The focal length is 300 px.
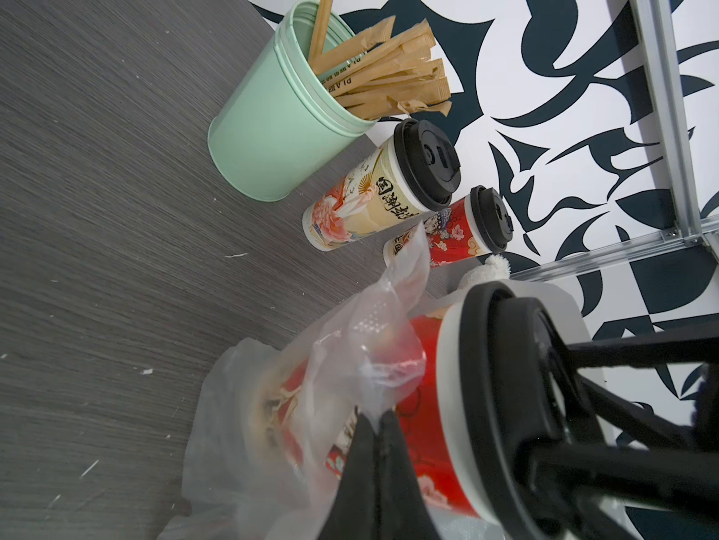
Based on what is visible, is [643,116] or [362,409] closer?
[362,409]

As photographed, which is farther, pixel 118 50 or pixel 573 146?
pixel 573 146

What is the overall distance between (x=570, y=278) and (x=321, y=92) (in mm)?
829

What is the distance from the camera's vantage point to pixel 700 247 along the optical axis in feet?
2.05

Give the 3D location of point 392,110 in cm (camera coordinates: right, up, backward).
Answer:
(2.8, 12.2, -24.2)

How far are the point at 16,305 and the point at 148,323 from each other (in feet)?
0.22

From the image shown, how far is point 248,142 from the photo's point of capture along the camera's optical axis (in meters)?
0.27

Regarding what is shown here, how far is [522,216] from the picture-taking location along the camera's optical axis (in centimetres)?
69.5

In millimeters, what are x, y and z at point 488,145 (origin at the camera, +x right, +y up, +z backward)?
(249, 226, -564)

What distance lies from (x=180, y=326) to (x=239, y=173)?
0.470ft

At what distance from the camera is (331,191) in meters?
0.33

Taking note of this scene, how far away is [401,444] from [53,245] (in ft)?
0.85

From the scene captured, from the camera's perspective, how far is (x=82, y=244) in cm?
22.1

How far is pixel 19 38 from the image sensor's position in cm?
22.2

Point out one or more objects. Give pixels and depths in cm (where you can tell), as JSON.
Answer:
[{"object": "mint holder", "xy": [277, 136], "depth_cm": 25.8}, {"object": "bag", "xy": [259, 374]}, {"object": "red cup", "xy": [429, 364]}]

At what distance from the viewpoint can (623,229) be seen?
0.68 metres

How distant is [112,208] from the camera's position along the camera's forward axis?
239 mm

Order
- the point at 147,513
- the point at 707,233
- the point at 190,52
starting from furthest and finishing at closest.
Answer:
the point at 707,233, the point at 190,52, the point at 147,513
